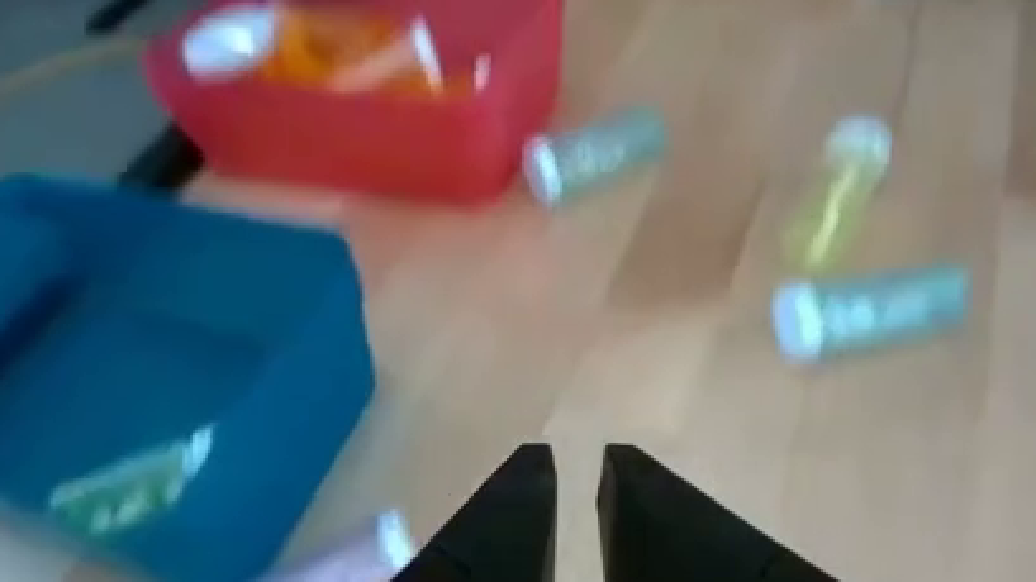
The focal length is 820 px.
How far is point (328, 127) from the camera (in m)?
0.372
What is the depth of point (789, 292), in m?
0.290
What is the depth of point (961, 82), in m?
0.391
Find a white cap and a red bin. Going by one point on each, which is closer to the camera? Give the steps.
White cap: at (799, 317), depth ≈ 28.6 cm
Red bin: at (376, 142), depth ≈ 36.9 cm
Comparison: 28.6 < 36.9
Closer: white cap
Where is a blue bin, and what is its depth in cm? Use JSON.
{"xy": [105, 345], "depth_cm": 36.0}
